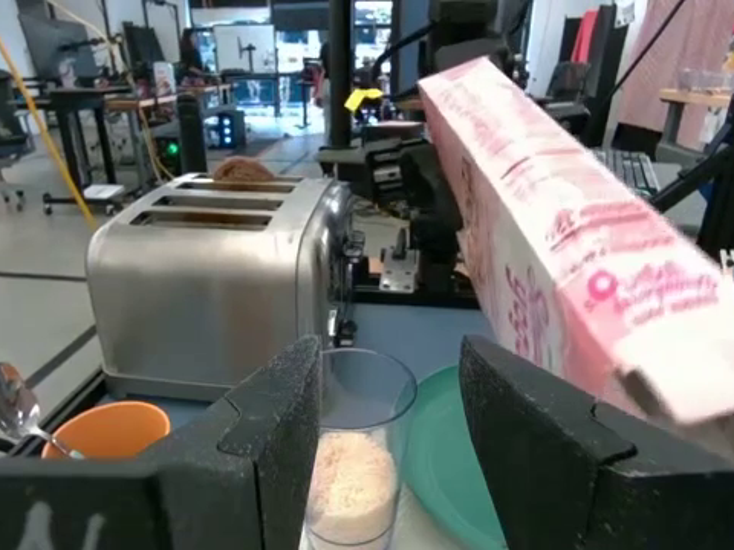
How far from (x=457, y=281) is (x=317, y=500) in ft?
1.644

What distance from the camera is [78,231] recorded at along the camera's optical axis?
3619 mm

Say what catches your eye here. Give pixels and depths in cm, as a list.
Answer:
- spoon (5,401): 29.8 cm

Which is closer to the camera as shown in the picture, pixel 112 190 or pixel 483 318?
pixel 483 318

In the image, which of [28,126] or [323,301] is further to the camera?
[28,126]

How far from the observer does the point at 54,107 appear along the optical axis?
11.890ft

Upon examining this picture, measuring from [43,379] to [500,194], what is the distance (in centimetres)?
221.3

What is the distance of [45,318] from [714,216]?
2.713m

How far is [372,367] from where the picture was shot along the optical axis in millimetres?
350

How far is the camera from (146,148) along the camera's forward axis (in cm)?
442.3

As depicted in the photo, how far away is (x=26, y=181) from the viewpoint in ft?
15.101

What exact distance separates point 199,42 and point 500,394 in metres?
5.893

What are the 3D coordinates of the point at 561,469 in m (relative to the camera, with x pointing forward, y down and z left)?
(0.067, 0.026, -0.026)

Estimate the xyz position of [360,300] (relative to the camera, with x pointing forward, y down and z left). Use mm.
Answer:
(759, 39, 12)

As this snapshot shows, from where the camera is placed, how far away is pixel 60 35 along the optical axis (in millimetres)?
3657

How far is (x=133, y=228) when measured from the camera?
1.578ft

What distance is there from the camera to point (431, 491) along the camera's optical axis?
0.407m

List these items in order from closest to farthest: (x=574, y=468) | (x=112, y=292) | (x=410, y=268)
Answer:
(x=574, y=468) < (x=112, y=292) < (x=410, y=268)
